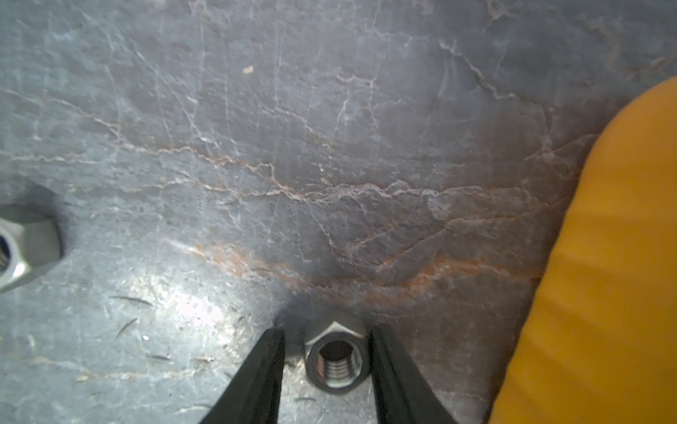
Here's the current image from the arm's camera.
Query: Find the distance between the point at [222, 315] and the camera.
[1] 4.7 centimeters [2] 9.6 centimeters
Result: 2
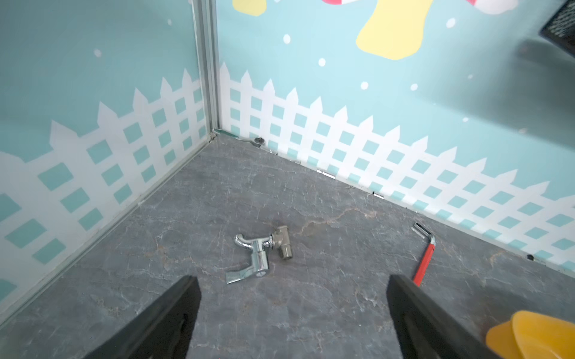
Query: Find the distance between the point at [308, 289] and the camera.
[1] 15.8 centimeters [2] 32.4 centimeters
Result: 2
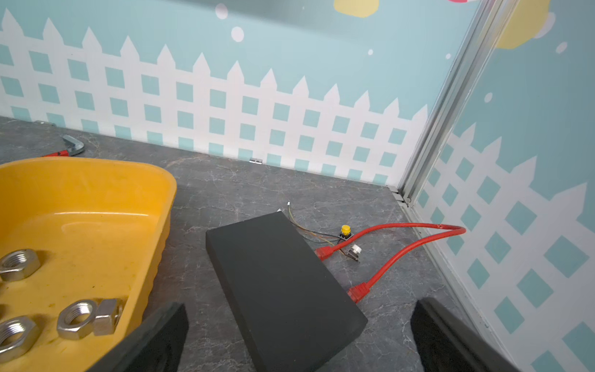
Query: Find the distance between the point at [290, 307] and the camera.
[1] 21.9 centimeters [2] 37.6 centimeters
Result: 1
